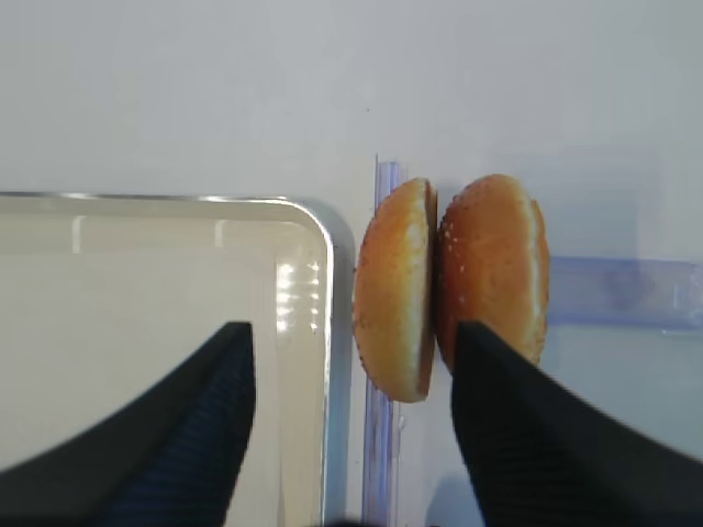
| viewer distance to the point at (211,304) | 30 centimetres |
| d(the point at (342,174), the point at (270,62)) | 7 centimetres |
| sensor-to-point at (469,248) distance | 19 centimetres |
| viewer distance to the point at (129,102) | 31 centimetres |
| the point at (270,62) z-depth | 30 centimetres |
